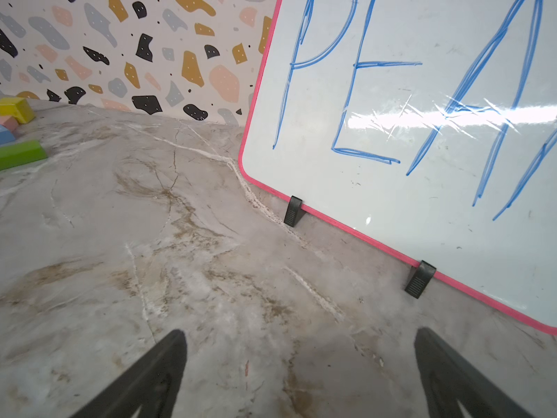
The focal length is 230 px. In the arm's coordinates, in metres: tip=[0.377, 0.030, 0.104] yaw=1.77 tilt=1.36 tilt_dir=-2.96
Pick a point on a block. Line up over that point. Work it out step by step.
Block: at (33, 151)
Going straight down, the gripper lands at: (292, 409)
Error right in the image ≈ -0.351 m
Error up in the image ≈ 0.238 m
Image right, in the arm's axes = (cos(yaw), sin(yaw)) = (cos(1.77), sin(1.77)) = (-0.198, 0.980)
Image up, in the arm's axes = (-sin(yaw), cos(yaw)) = (-0.980, -0.198)
Move = error right × image right + error up × image up = -0.351 × (-0.198, 0.980) + 0.238 × (-0.980, -0.198) = (-0.164, -0.391) m
New position = tip + move = (0.377, 0.030) + (-0.164, -0.391) = (0.213, -0.361) m
Distance to move = √((-0.164)² + (-0.391)²) = 0.424 m
Already lined up (within 0.02 m)? 0.424 ≥ 0.02, so no
